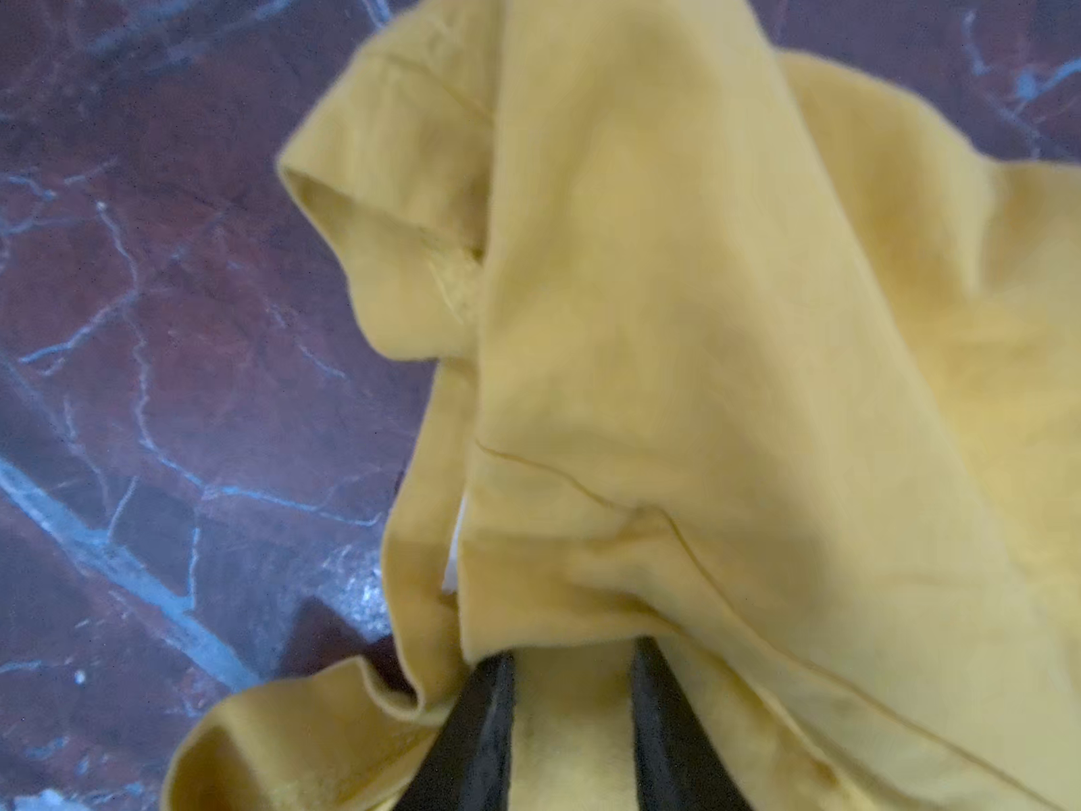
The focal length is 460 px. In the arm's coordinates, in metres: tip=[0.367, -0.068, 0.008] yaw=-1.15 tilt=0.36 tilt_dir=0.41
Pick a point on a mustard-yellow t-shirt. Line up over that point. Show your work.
Mustard-yellow t-shirt: pixel (952, 384)
Spot straight below the gripper: (564, 666)
Gap right in the picture ≈ 0.073 m
Gap up in the picture ≈ 0.055 m
Picture right, in the arm's axes = (cos(yaw), sin(yaw)) = (cos(-1.15), sin(-1.15)) = (0.408, -0.913)
Picture up, in the arm's axes = (-sin(yaw), cos(yaw)) = (0.913, 0.408)
Move = gap right × picture right + gap up × picture up = 0.073 × (0.408, -0.913) + 0.055 × (0.913, 0.408) = (0.080, -0.044) m
New position = tip + move = (0.367, -0.068) + (0.080, -0.044) = (0.447, -0.112) m
Length of the move = √(0.080² + (-0.044)²) = 0.091 m
Lined up to begin with (within 0.02 m)? 0.091 ≥ 0.02, so no
